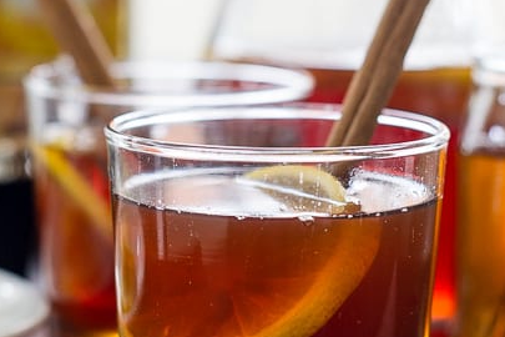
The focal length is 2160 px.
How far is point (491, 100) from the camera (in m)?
0.625
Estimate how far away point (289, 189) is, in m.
0.510
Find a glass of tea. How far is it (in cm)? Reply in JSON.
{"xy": [271, 293], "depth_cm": 51.3}
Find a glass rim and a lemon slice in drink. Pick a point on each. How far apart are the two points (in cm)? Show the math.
Glass rim: pixel (261, 155), depth ~ 50.4 cm
Lemon slice in drink: pixel (248, 283), depth ~ 51.3 cm
Gap across the image ~ 3.1 cm
Depth gap = 51.3 - 50.4 = 0.9 cm
Distance = sqrt(gap across the image**2 + depth gap**2) = sqrt(3.1**2 + 0.9**2) = 3.2 cm
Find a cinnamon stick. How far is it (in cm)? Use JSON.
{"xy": [346, 131], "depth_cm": 54.6}
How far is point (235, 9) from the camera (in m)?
0.698
